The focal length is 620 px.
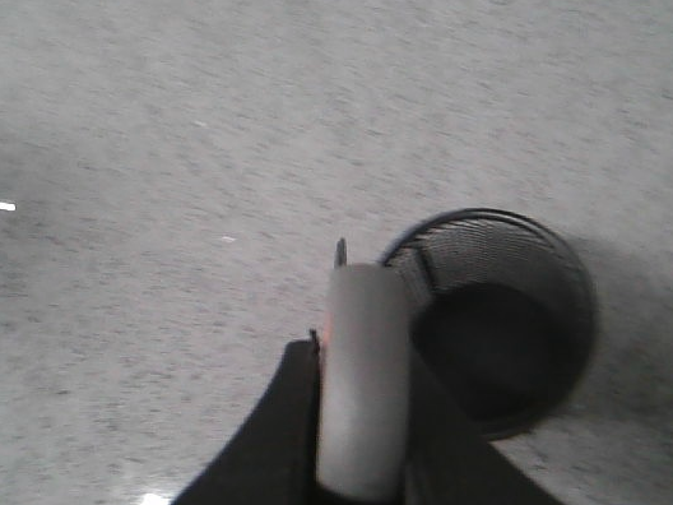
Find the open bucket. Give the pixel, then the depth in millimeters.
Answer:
(548, 262), 269 millimeters

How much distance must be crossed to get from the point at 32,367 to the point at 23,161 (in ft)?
0.522

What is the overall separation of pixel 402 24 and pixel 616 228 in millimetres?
199

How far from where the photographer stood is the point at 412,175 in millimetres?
379

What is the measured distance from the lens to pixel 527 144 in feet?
1.205

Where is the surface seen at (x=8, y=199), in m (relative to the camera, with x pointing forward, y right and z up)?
(0.454, -0.235, 0.038)

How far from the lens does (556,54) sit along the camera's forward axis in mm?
385

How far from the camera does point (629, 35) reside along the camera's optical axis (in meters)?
0.376

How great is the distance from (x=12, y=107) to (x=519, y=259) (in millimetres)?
408

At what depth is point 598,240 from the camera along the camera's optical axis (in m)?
0.336

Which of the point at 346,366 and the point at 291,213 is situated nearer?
the point at 346,366

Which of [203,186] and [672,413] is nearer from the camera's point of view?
[672,413]

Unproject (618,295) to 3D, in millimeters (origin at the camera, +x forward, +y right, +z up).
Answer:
(324, 146, -22)

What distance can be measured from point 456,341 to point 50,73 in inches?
14.95

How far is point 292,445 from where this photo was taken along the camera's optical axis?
0.080 m

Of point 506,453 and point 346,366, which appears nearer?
point 346,366

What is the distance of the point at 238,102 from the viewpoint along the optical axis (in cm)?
43.4

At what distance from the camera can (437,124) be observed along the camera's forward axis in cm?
38.8
